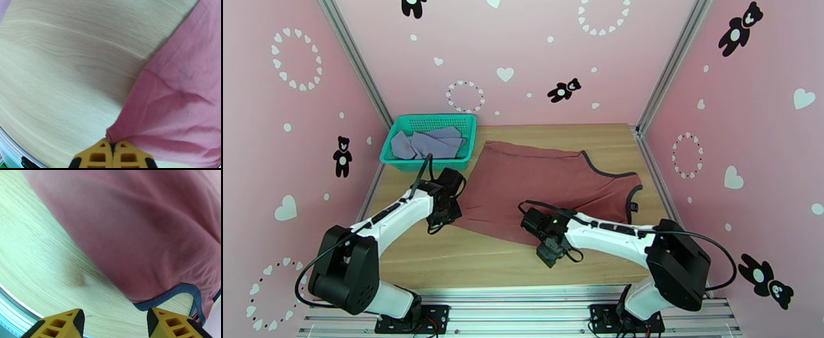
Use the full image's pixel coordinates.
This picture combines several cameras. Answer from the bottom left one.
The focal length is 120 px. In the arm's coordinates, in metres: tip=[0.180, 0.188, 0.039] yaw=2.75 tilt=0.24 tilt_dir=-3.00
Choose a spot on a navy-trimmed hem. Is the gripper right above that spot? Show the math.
Navy-trimmed hem: pixel (169, 295)
Going straight down, the gripper lands at: (109, 291)
Gap right in the image ≈ 0.080 m
Gap up in the image ≈ -0.022 m
Image right, in the arm's axes = (cos(yaw), sin(yaw)) = (cos(2.75), sin(2.75)) = (-0.924, 0.382)
Image up, in the arm's axes = (-sin(yaw), cos(yaw)) = (-0.382, -0.924)
Move = gap right × image right + gap up × image up = 0.080 × (-0.924, 0.382) + (-0.022) × (-0.382, -0.924) = (-0.066, 0.051) m
New position = tip + move = (0.180, 0.188) + (-0.066, 0.051) = (0.114, 0.239) m
Length of the move = √((-0.066)² + 0.051²) = 0.083 m
Lined up (within 0.02 m)? 0.083 ≥ 0.02, so no
